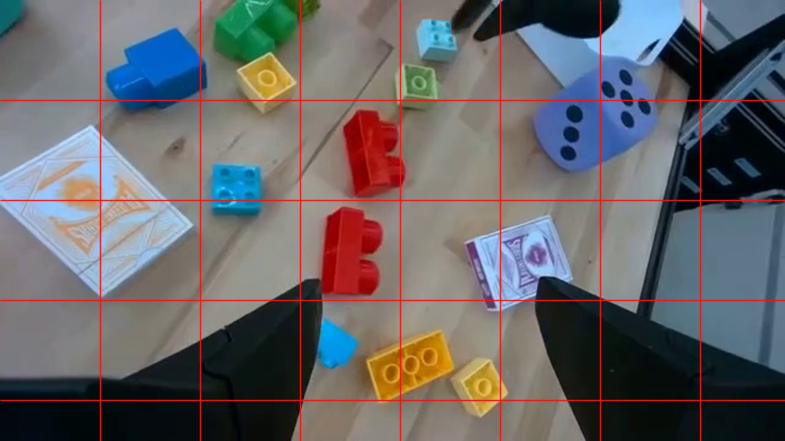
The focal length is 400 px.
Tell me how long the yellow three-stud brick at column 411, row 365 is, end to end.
About 6.4cm.
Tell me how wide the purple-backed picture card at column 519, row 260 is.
About 6.5cm.
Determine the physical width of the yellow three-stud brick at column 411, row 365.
About 3.7cm.
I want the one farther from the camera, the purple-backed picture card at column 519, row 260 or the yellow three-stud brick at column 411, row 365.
The purple-backed picture card.
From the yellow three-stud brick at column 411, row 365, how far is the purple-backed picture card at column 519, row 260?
About 13.6cm.
